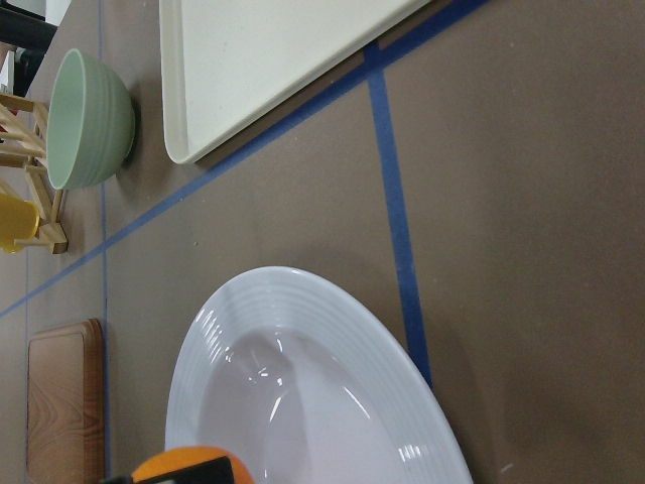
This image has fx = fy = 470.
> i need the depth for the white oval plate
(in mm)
245
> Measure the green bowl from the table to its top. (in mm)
57
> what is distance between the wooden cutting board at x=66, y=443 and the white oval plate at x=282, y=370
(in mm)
429
